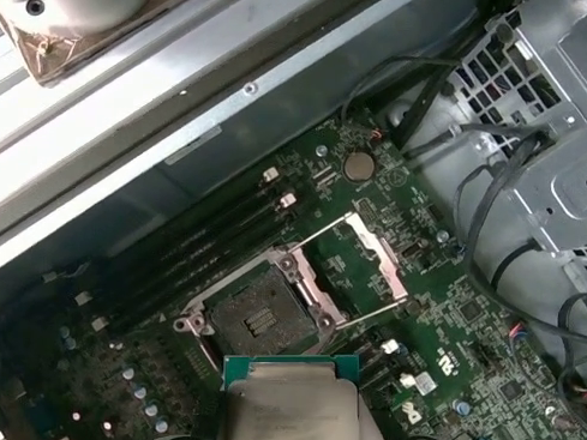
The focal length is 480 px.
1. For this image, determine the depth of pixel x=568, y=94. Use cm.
25.9 cm
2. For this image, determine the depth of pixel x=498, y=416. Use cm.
32.1 cm
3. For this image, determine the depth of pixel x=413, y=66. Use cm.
34.6 cm
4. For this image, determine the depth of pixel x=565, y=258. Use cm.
34.4 cm
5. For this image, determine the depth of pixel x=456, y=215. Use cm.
34.1 cm
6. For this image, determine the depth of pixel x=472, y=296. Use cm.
32.7 cm
